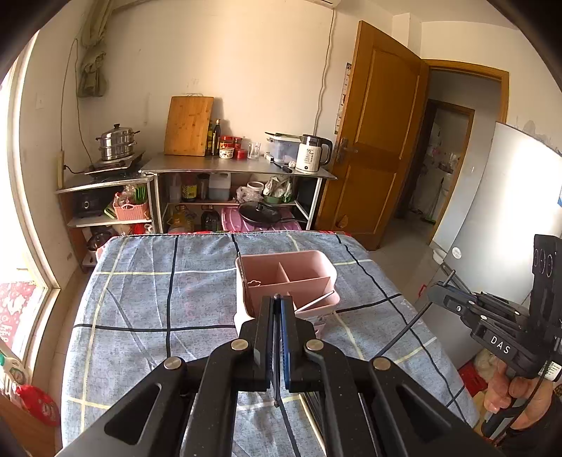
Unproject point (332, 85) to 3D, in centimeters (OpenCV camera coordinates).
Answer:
(43.9, -130.9, 136.1)

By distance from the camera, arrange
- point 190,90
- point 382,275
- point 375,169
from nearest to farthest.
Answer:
1. point 382,275
2. point 190,90
3. point 375,169

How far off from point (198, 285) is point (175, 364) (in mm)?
389

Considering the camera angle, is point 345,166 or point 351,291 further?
point 345,166

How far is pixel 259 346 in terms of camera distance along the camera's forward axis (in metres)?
0.082

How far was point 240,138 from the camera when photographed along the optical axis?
145.5cm

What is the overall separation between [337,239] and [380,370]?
25.31 inches

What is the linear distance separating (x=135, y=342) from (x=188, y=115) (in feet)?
4.789

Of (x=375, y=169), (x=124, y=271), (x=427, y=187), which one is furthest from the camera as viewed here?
(x=427, y=187)

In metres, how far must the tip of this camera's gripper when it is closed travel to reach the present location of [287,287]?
0.194

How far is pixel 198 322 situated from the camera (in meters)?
0.362

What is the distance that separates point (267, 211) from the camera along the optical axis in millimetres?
1477

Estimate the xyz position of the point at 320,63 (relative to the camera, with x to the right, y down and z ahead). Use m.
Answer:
(0.330, -1.434, 1.225)

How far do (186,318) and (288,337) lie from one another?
0.339 meters

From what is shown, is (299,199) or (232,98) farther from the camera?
(299,199)

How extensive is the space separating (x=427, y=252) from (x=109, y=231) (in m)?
3.342

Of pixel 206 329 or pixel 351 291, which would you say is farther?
pixel 351 291

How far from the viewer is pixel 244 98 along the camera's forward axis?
1.291 m

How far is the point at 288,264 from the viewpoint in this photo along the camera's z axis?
0.358 metres

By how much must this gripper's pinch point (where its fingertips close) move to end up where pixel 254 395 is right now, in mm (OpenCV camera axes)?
(-36, 190, 138)

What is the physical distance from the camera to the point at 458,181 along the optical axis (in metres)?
1.926

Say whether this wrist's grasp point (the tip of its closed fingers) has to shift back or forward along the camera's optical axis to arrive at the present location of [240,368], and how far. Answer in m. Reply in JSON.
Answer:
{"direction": "back", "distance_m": 0.059}

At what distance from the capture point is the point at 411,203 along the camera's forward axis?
3.019 m

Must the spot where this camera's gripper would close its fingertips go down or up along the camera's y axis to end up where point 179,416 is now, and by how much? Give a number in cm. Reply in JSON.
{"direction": "down", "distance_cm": 2.3}

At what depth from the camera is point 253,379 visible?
66 millimetres

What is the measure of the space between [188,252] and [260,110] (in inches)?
52.58

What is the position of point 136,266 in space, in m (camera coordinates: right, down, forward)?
(-0.342, 0.050, 0.439)
